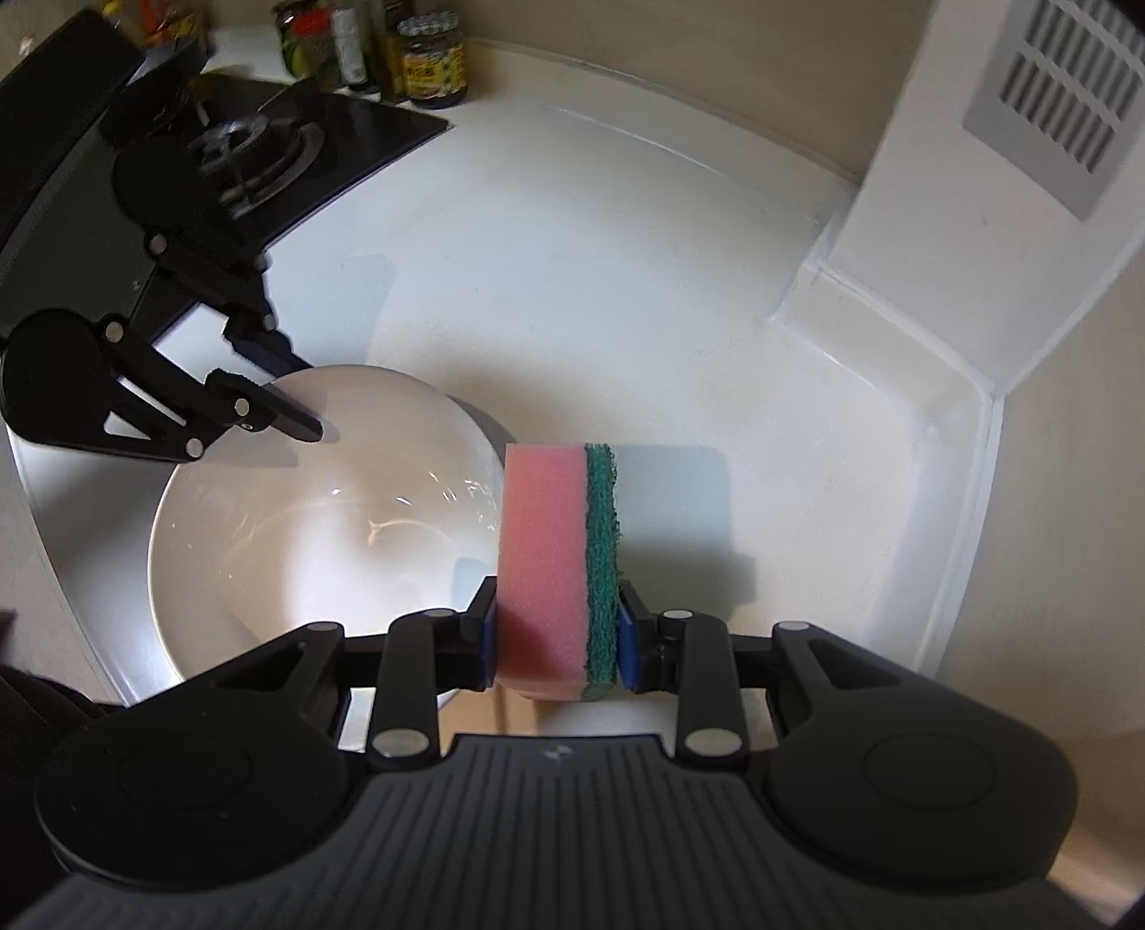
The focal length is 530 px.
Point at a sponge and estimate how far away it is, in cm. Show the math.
Location: (558, 514)
Edge pixels: (498, 571), (616, 573)
Size in the image = sqrt((616 - 498)**2 + (573 - 571)**2) = 118 px
True size ~ 2.8 cm
Distance from the camera = focal length * true size / size in the image = 530 * 2.8 / 118 = 12.6 cm
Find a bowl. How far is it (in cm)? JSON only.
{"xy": [371, 524], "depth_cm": 24.9}
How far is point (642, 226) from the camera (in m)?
0.366
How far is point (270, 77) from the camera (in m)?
0.526
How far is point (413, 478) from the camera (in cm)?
24.8
